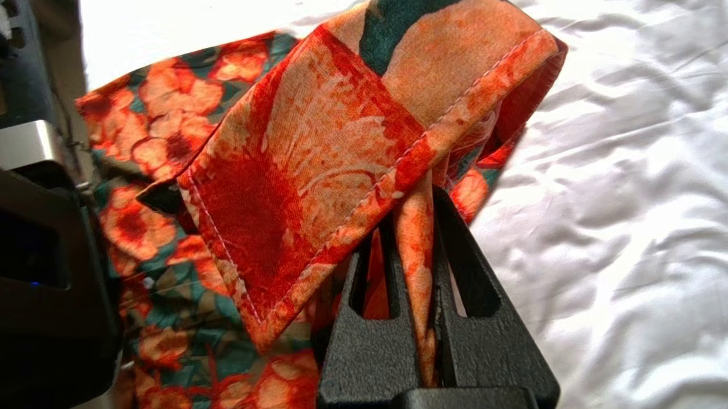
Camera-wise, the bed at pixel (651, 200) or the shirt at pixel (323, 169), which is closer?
the shirt
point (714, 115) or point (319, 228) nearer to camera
point (319, 228)
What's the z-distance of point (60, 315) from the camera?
14.1 inches
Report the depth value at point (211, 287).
15.7 inches
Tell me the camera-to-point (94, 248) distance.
17.9 inches
